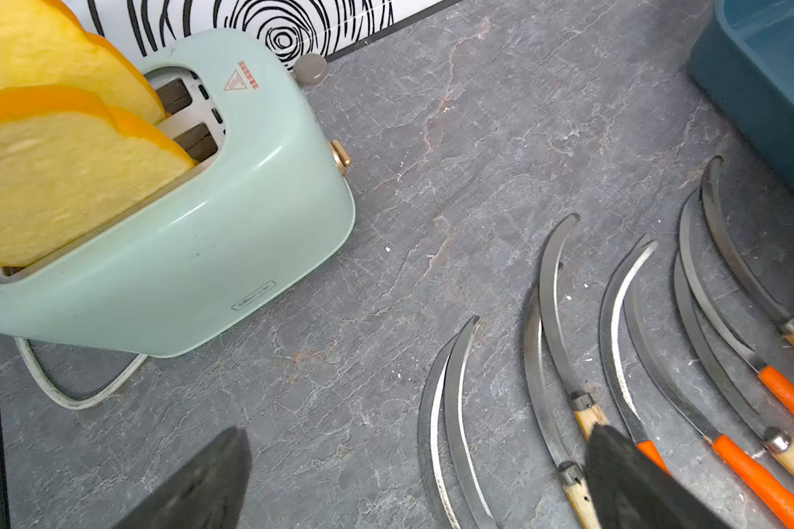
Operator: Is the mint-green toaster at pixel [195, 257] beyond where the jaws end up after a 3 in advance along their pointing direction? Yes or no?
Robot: Yes.
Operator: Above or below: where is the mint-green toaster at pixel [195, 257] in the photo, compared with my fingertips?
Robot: Above.
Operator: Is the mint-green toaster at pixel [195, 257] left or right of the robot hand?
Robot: left
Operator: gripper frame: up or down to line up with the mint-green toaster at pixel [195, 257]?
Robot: Down.
